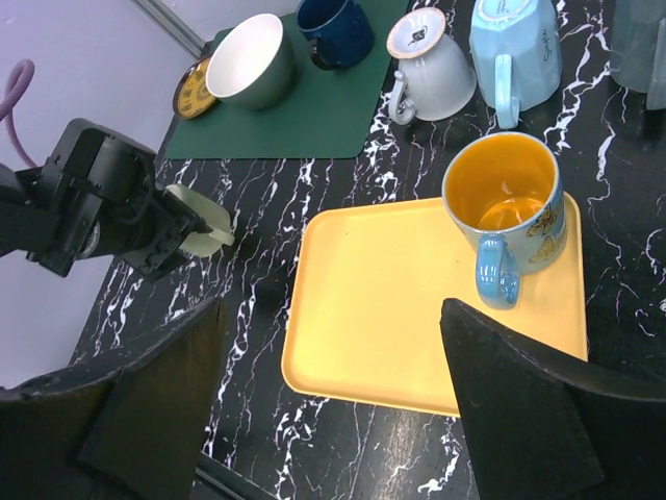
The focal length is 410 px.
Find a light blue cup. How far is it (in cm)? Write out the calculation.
Location: (514, 39)
Edges: (474, 66), (560, 55)
Size in the image = sqrt((560 - 474)^2 + (66 - 55)^2) = 87 px
Actual size ≈ 8.2 cm
Distance = focal length * actual size / size in the image = 410 * 8.2 / 87 = 38.6 cm
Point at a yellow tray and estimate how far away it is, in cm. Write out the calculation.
Location: (380, 266)
Edges: (429, 199), (436, 413)
Size in the image = sqrt((436 - 429)^2 + (413 - 199)^2) = 214 px
Actual size ≈ 22.1 cm
Distance = focal length * actual size / size in the image = 410 * 22.1 / 214 = 42.3 cm
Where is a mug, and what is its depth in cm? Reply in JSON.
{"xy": [503, 195], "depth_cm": 39.2}
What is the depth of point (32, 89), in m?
0.66
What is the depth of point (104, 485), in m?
0.07
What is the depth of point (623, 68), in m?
0.38
